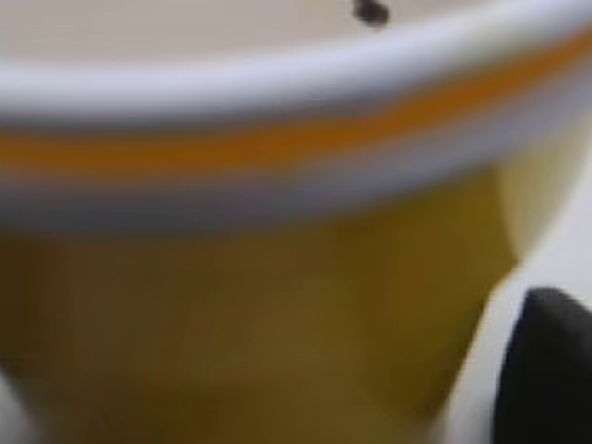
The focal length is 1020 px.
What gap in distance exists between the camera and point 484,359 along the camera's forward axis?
0.13m

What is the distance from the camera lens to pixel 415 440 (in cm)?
10.9

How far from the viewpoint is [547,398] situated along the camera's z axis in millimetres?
111

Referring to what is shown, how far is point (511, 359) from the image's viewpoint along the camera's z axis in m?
0.12

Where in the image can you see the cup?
(206,135)

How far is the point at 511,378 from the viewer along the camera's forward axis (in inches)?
4.71

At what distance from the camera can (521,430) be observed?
0.12m

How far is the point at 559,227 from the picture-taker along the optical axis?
0.14 meters
